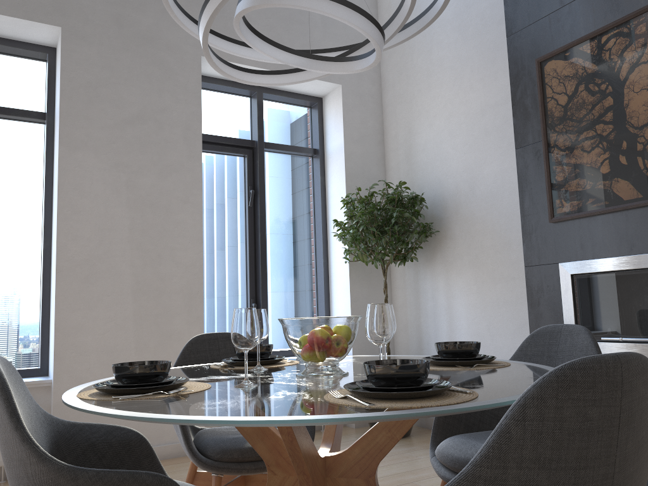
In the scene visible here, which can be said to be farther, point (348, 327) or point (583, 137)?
point (583, 137)

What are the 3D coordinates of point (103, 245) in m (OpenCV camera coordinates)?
(-1.52, 0.02, 3.86)

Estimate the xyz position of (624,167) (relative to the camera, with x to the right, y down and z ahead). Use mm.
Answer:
(1538, -386, 2868)

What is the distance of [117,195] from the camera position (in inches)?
156

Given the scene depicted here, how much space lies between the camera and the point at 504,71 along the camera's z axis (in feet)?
13.2

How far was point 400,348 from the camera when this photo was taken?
4924 millimetres

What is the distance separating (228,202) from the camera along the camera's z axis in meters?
4.87

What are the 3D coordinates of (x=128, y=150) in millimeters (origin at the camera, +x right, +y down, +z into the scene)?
(-1405, -665, 4026)

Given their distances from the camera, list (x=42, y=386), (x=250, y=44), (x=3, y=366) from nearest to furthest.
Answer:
1. (x=3, y=366)
2. (x=250, y=44)
3. (x=42, y=386)

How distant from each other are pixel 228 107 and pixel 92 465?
12.4ft

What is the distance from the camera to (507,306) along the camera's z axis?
3.92 metres

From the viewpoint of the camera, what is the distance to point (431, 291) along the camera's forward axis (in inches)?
181

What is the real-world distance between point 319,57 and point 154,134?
2.31 metres

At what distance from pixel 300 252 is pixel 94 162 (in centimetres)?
198

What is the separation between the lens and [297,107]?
5.34 metres

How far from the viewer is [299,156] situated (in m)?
5.28

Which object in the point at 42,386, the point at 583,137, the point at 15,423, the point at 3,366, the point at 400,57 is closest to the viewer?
the point at 15,423

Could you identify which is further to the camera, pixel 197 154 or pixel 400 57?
pixel 400 57

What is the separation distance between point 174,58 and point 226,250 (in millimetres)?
1588

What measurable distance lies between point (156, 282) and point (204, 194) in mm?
1038

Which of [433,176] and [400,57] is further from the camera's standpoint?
[400,57]

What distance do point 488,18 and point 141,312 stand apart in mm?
3305

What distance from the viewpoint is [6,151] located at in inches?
159
